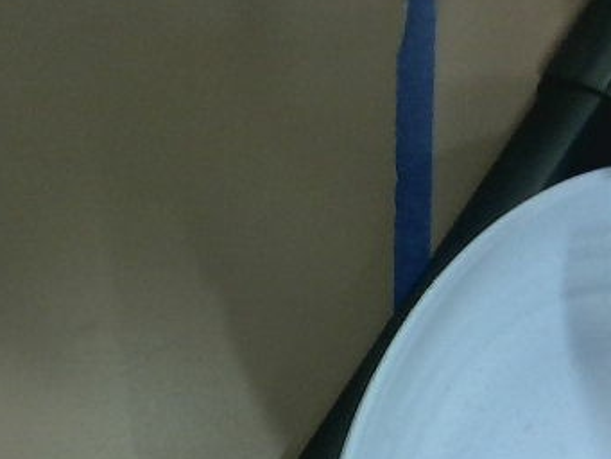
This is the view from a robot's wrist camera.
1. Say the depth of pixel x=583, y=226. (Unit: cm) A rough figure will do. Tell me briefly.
The photo places pixel x=583, y=226 at a depth of 20 centimeters.
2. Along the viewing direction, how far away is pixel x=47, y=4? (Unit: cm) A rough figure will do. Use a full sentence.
In this image, the depth of pixel x=47, y=4 is roughly 18 centimeters.
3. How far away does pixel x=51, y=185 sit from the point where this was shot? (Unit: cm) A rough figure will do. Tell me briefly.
Along the camera's viewing axis, pixel x=51, y=185 is 19 centimeters out.
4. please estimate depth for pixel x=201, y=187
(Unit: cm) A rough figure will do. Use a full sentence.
The estimated depth of pixel x=201, y=187 from the camera is 20 centimeters.
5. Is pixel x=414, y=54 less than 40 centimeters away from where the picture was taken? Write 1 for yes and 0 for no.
1
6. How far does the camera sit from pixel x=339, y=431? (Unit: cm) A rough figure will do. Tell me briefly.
Pixel x=339, y=431 appears at a camera distance of 21 centimeters.
